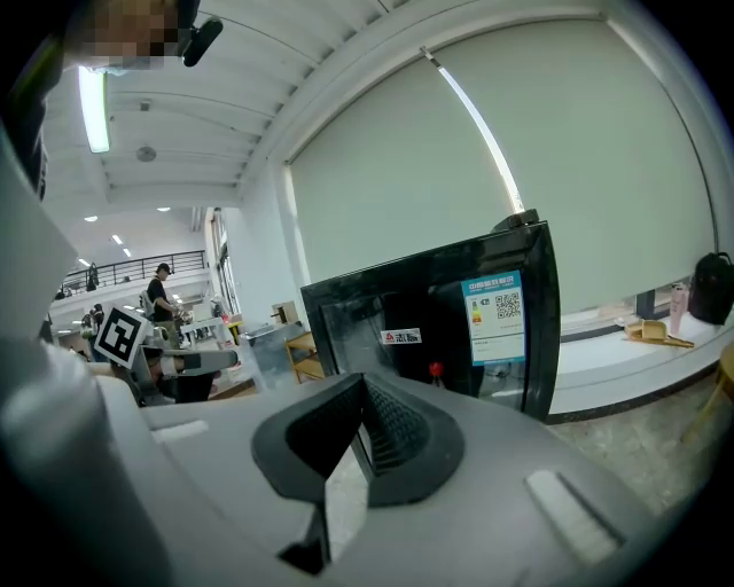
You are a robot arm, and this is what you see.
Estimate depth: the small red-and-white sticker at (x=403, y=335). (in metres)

0.234 metres

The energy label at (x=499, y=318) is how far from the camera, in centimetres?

16.7 centimetres

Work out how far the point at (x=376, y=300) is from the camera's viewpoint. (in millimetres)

247 millimetres

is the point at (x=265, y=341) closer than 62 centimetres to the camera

no

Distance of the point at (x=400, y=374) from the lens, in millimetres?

247 millimetres

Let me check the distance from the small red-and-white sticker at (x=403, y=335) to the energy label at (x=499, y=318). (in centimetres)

12.4 centimetres

